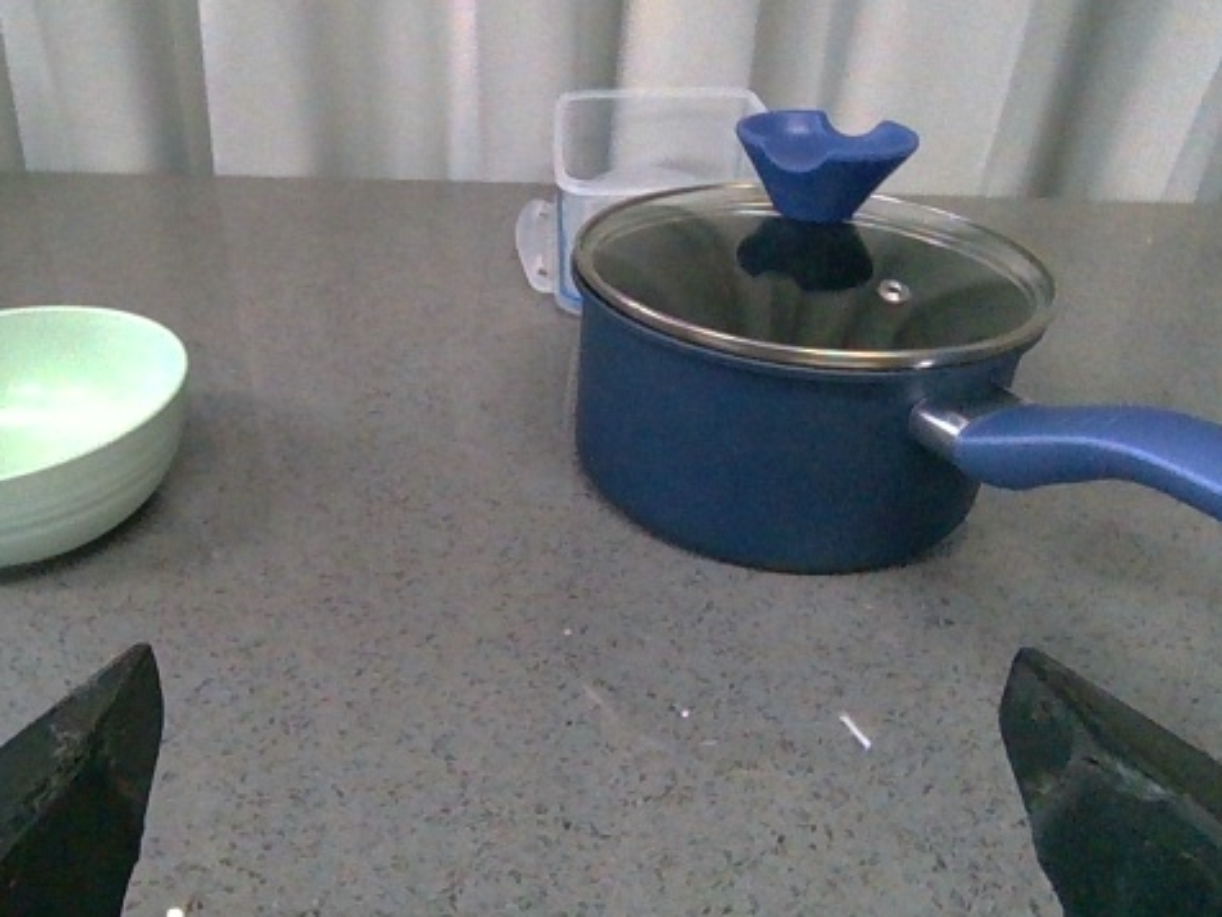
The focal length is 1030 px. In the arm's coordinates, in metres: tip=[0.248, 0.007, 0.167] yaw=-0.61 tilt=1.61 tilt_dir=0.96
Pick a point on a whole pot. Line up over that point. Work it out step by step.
Whole pot: at (799, 407)
Spot straight below the gripper: below the picture
Error right in the picture ≈ 0.090 m
Error up in the picture ≈ 0.213 m
Picture right, in the arm's axes = (cos(yaw), sin(yaw)) = (cos(-0.61), sin(-0.61)) = (0.820, -0.573)
Picture up, in the arm's axes = (-sin(yaw), cos(yaw)) = (0.573, 0.820)
Move = error right × picture right + error up × picture up = 0.090 × (0.820, -0.573) + 0.213 × (0.573, 0.820) = (0.196, 0.123) m
Target = tip + move = (0.248, 0.007) + (0.196, 0.123) = (0.444, 0.130) m
Length of the move = √(0.196² + 0.123²) = 0.231 m
Already lined up (within 0.02 m)? 0.231 ≥ 0.02, so no
